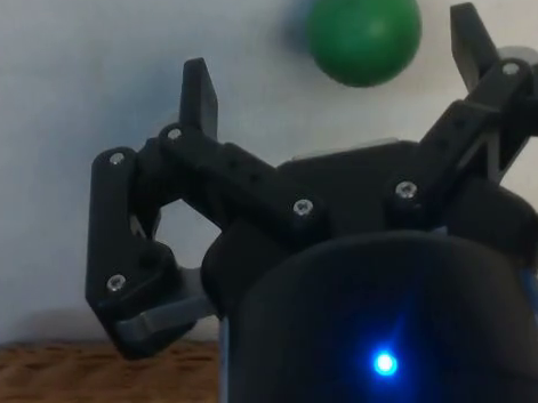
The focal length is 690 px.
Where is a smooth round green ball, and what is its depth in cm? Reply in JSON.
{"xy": [363, 21], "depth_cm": 23.5}
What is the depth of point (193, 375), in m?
0.344
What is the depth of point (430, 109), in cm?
29.9
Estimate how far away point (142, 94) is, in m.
0.285
